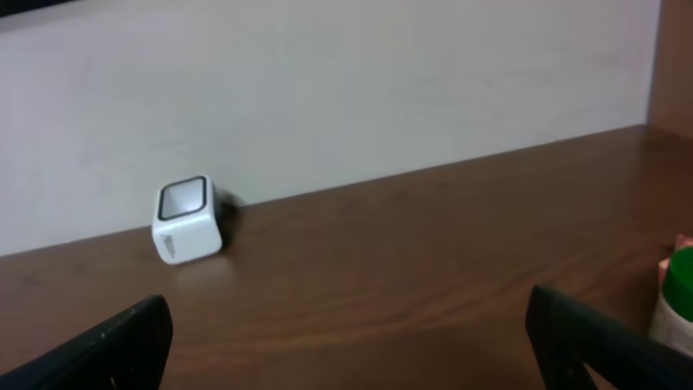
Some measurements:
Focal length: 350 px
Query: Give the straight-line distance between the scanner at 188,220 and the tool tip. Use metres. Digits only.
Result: 0.447
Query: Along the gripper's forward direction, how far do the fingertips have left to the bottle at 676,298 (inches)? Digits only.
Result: 4.2
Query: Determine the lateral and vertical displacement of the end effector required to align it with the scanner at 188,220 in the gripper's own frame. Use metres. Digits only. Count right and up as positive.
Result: (-0.217, -0.165)
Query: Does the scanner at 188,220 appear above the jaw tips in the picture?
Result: yes
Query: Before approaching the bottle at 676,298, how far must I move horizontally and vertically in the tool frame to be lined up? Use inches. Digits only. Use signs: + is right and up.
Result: (8.4, -3.3)
